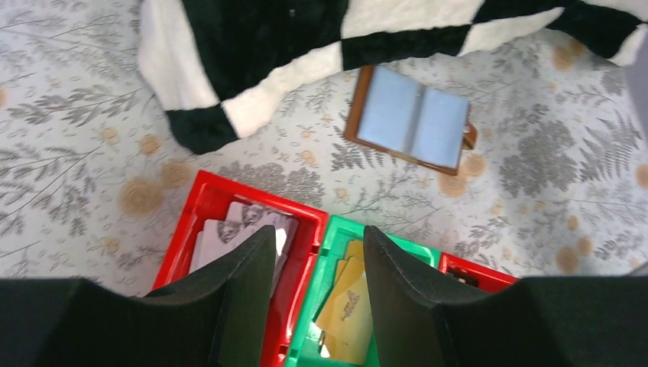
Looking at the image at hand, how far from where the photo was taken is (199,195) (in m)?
0.27

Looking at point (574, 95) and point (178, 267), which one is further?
point (574, 95)

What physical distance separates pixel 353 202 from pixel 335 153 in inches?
2.43

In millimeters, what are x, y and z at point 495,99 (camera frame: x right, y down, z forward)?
(239, -124, 459)

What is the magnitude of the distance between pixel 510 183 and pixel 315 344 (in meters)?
0.34

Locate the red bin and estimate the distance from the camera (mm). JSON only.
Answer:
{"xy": [200, 200], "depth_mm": 276}

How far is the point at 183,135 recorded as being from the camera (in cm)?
30.3

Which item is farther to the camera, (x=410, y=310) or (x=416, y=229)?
(x=416, y=229)

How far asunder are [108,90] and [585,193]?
644 mm

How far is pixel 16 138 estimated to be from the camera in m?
0.30

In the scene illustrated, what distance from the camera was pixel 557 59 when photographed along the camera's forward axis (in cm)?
49.8

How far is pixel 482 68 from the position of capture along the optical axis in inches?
18.01

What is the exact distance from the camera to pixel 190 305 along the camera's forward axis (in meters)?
0.05

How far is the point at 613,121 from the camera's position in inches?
20.45

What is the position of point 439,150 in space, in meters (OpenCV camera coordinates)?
(0.143, -0.047, 0.415)

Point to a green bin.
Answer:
[397, 244]

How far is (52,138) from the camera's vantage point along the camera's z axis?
31.3 centimetres

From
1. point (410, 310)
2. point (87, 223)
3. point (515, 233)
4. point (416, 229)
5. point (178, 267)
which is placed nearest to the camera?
point (410, 310)

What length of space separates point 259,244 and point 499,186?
425 millimetres
